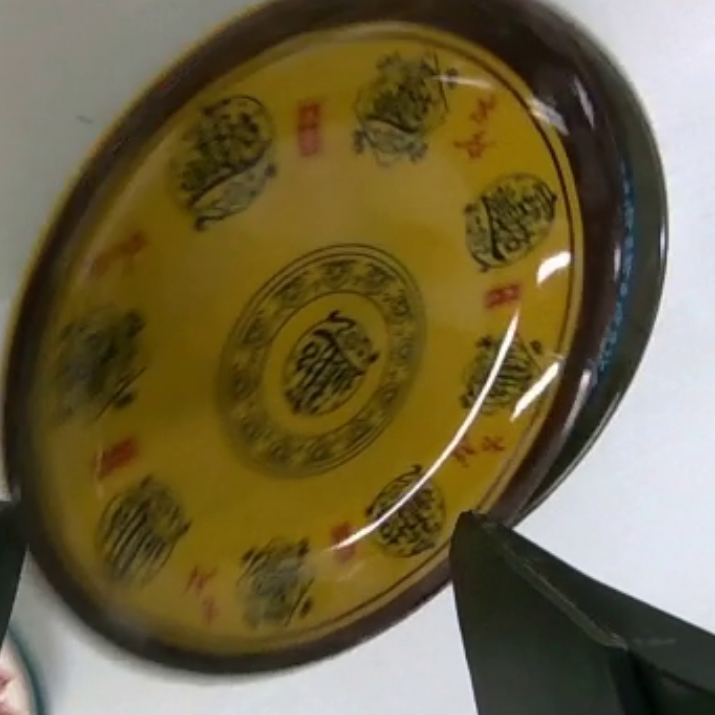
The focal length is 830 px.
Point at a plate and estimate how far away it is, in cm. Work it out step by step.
Location: (313, 330)
Edges: (46, 572), (598, 55)
Apparent size = √((598 − 46)² + (572 − 55)²) = 756 px
Physical size ≈ 15.2 cm
Depth = focal length × physical size ÷ apparent size = 830 × 15.2 ÷ 756 = 16.7 cm
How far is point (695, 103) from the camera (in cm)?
19.9
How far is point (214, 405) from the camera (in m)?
0.18
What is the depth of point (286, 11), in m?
0.14
